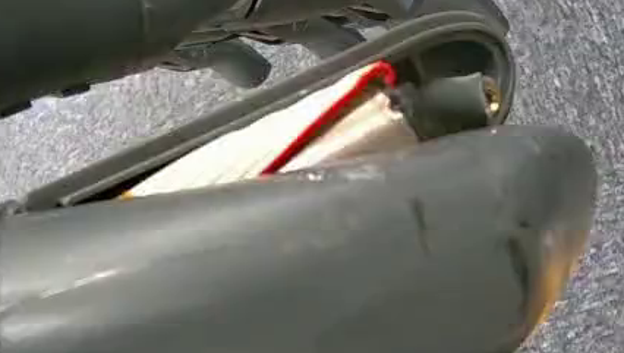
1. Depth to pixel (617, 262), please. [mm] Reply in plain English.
The camera is separated from pixel (617, 262) by 587 mm.
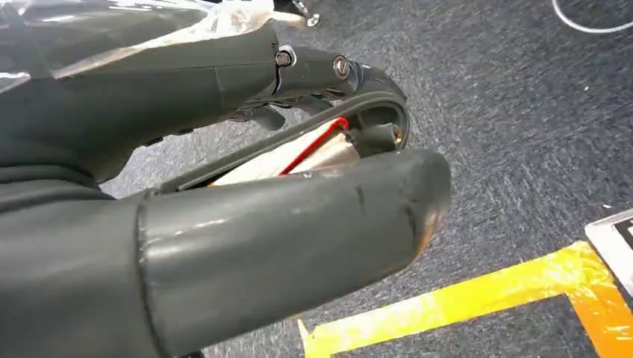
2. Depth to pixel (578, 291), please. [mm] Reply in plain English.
The camera is separated from pixel (578, 291) by 483 mm.
